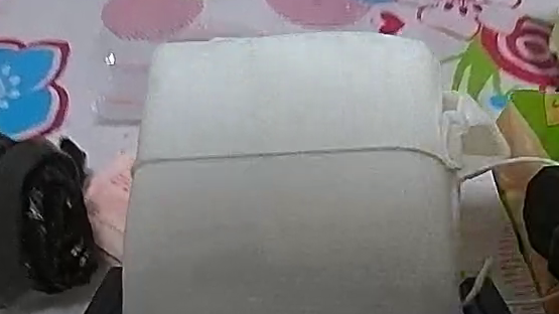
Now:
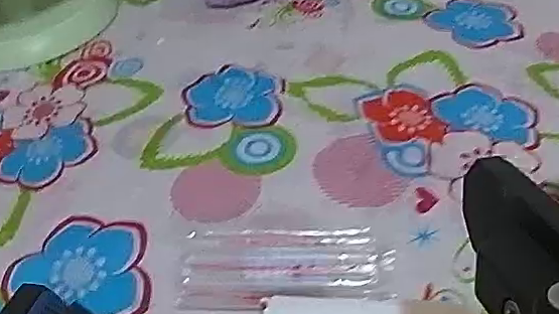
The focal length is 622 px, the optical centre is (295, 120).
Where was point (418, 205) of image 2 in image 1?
[382, 27]
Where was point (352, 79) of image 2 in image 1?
out of view
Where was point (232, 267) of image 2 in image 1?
hidden
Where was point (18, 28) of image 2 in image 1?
out of view
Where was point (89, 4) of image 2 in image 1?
out of view
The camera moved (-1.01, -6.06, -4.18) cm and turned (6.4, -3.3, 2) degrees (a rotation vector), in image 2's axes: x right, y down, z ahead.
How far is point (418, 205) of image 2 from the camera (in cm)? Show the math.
Match in image 1: (382, 27)
Lens distortion: small
Without the rotation = (382, 27) rotated by (-6.4, 3.3, -2) degrees = (416, 93)
Disparity in y = 93 − 205 = -112 px
Pixels from centre = 93 − 120 = -27 px
Depth = (focal length × move down − pixels from centre × move ahead) ÷ disparity = (622 × (-6.06) − (-27) × (-4.18)) ÷ (-112) = (-3769.32 − 112.86) ÷ (-112) = -3882.18 ÷ (-112) = 34.7 cm
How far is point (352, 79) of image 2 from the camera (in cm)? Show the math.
Match in image 1: out of view, so can't triangulate
Depth ≈ 44.6 cm
